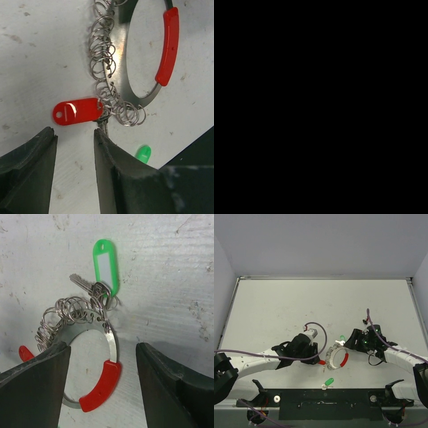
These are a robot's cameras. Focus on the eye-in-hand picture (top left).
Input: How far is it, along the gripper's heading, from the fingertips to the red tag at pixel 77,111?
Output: 0.029 m
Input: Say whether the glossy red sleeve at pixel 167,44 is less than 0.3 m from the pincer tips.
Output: Yes
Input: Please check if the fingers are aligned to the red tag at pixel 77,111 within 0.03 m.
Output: Yes
